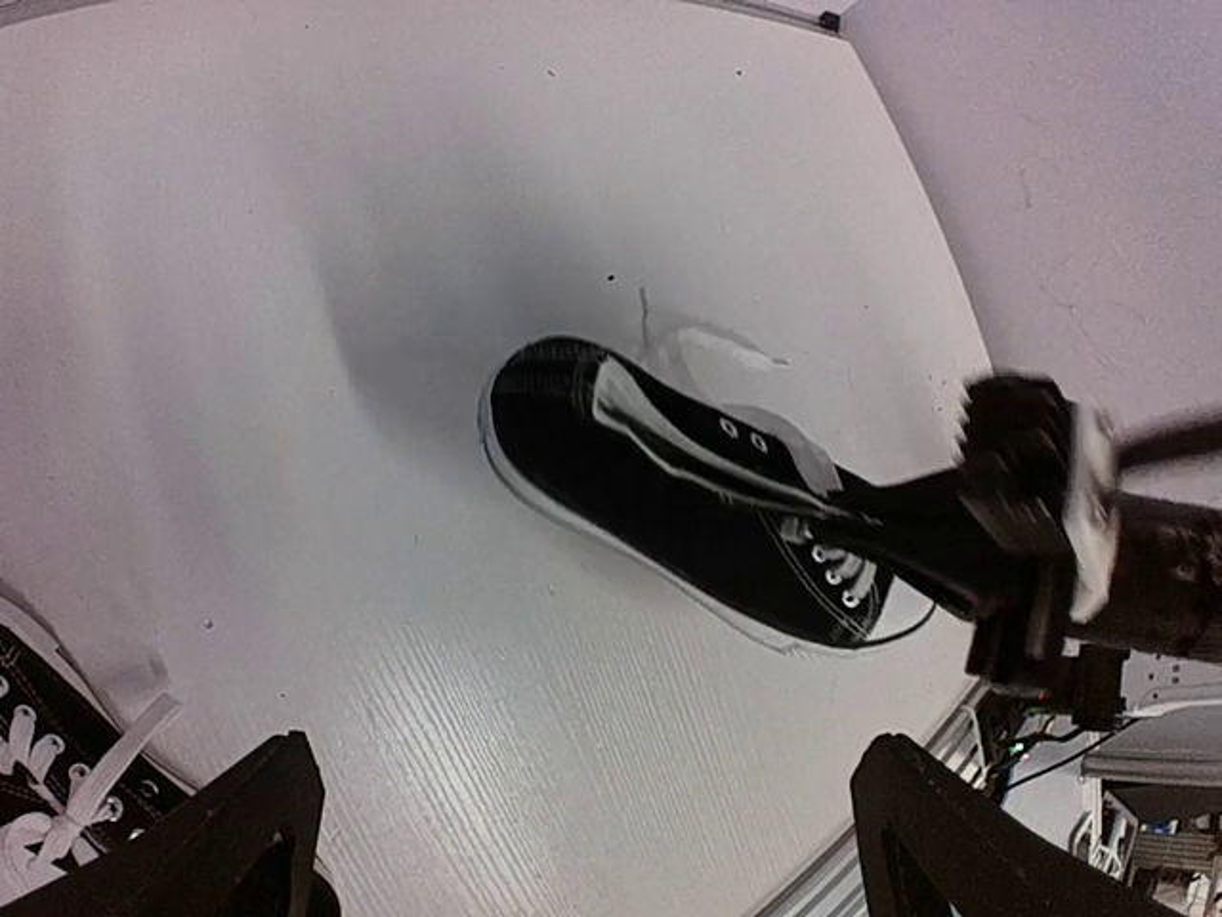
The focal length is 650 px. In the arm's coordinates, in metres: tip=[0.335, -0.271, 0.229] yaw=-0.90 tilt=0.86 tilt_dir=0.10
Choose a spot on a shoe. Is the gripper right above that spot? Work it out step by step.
Shoe: pixel (684, 486)
Spot straight below the gripper: (343, 657)
Offset right in the image ≈ 0.092 m
Offset up in the image ≈ 0.070 m
Image right, in the arm's axes = (cos(yaw), sin(yaw)) = (cos(-0.90), sin(-0.90)) = (0.622, -0.783)
Image up, in the arm's axes = (-sin(yaw), cos(yaw)) = (0.783, 0.622)
Move = offset right × image right + offset up × image up = 0.092 × (0.622, -0.783) + 0.070 × (0.783, 0.622) = (0.112, -0.028) m
New position = tip + move = (0.335, -0.271) + (0.112, -0.028) = (0.447, -0.299) m
Distance to move = √(0.112² + (-0.028)²) = 0.115 m
Lined up (within 0.02 m)? 0.115 ≥ 0.02, so no
